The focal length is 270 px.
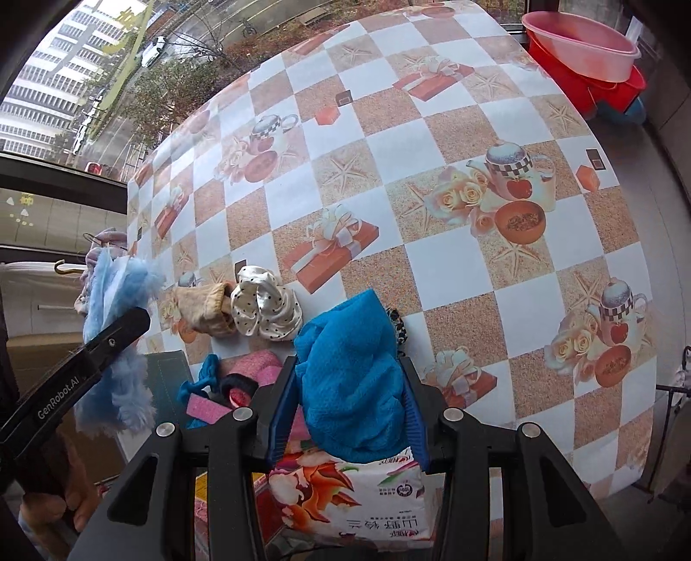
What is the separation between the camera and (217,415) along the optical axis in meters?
0.224

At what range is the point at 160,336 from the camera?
359 millimetres

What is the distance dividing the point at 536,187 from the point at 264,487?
0.390 m

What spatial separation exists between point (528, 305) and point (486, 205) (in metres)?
0.097

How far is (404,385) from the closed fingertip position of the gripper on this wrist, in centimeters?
3.9

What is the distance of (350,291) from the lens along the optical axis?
251 millimetres

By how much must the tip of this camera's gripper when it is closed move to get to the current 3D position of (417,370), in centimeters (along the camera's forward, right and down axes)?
(9.8, 6.1, 3.1)

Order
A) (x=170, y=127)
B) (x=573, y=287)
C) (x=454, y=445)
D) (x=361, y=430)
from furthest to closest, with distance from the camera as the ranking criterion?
1. (x=170, y=127)
2. (x=573, y=287)
3. (x=361, y=430)
4. (x=454, y=445)

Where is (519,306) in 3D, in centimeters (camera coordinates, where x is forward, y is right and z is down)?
(19.7, 14.9, 1.0)

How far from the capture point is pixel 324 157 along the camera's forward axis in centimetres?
26.4

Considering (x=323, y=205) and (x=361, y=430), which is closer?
(x=361, y=430)

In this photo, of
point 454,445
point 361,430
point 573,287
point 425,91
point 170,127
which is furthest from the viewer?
point 170,127

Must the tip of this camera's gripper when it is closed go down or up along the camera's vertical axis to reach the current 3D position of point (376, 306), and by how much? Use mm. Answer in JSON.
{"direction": "up", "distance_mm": 32}

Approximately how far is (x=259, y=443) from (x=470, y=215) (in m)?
0.232

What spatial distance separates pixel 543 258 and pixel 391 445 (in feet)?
0.682

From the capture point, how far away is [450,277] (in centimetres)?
22.0

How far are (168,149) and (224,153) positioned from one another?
18.8cm

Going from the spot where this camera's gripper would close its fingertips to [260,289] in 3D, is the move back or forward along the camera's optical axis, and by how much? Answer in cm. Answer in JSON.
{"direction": "forward", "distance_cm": 9.2}

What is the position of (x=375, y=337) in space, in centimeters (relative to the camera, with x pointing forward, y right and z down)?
(10.0, 1.0, 1.6)

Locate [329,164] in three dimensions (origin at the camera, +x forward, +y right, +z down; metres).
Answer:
(0.262, -0.020, -0.141)

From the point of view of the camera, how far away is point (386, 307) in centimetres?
23.8

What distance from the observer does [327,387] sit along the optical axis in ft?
0.282

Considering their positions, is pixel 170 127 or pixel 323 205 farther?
pixel 170 127

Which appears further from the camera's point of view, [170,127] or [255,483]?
[170,127]

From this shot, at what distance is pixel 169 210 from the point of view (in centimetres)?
35.8

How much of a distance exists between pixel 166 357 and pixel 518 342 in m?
0.422

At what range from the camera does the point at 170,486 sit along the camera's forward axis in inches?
1.57
